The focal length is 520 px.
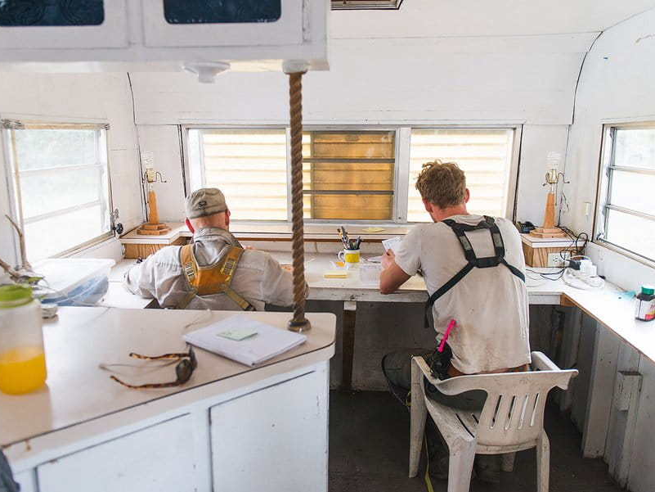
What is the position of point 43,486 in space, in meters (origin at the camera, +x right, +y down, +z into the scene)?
(-0.56, 0.48, 1.03)

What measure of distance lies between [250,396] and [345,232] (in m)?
2.32

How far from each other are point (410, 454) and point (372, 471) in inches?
9.4

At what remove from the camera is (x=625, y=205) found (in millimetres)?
3009

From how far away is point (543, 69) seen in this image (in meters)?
3.39

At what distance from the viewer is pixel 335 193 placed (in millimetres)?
3750

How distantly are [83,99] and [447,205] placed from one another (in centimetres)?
208

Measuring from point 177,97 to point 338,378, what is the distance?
2.21m

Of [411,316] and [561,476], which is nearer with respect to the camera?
[561,476]

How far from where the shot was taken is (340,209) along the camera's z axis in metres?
3.79

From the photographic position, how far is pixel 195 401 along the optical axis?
1.20 meters

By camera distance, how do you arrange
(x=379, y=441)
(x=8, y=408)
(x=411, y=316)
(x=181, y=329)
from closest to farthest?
(x=8, y=408)
(x=181, y=329)
(x=379, y=441)
(x=411, y=316)

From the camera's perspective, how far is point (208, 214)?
2430 millimetres

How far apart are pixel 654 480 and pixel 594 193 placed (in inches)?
63.1

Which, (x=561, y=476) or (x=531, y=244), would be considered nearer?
(x=561, y=476)

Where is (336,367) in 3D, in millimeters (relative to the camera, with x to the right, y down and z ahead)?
(61, 826, 3586)

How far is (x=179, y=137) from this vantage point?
12.1 feet

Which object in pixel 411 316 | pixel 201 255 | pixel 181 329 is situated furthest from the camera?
pixel 411 316

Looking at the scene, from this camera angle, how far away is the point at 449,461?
2.37 m

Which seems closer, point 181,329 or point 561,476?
point 181,329

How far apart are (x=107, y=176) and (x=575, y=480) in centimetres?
311

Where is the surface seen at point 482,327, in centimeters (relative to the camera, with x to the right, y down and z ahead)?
(64, 34, 219)

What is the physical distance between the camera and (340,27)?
10.2 ft
